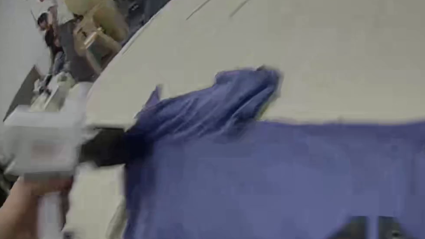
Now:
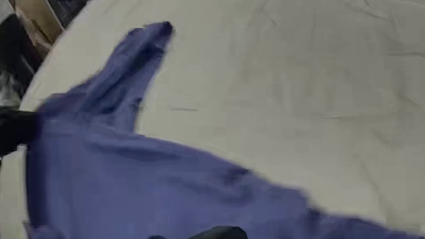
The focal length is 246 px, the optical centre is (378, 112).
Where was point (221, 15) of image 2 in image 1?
[337, 29]
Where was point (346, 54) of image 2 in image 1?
out of view
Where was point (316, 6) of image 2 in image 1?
[422, 29]
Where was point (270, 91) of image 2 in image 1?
[401, 93]
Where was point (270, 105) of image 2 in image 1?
[404, 104]
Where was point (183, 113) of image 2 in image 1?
[321, 106]
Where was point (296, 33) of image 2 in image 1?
[412, 50]
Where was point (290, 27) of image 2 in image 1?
[405, 45]
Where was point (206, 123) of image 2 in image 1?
[347, 114]
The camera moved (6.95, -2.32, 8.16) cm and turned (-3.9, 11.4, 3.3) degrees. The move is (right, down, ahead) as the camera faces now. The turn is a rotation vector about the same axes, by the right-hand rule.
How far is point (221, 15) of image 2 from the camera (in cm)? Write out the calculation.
Same point in image 1: (337, 29)
Lens distortion: too large to triangulate
Estimated depth ≈ 29.3 cm
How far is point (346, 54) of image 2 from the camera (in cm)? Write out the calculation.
Same point in image 1: out of view, so can't triangulate
Estimated depth ≈ 25.2 cm
